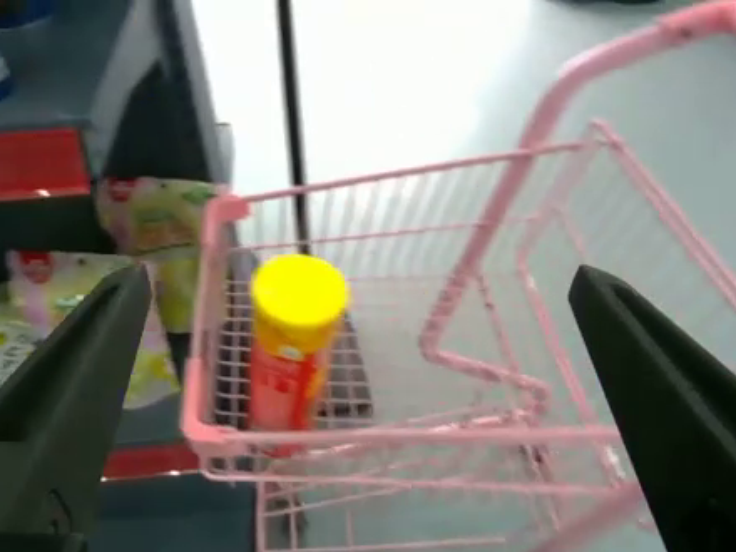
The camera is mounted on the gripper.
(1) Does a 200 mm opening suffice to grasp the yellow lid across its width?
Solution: Yes
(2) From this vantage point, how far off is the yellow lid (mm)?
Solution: Approximately 388 mm
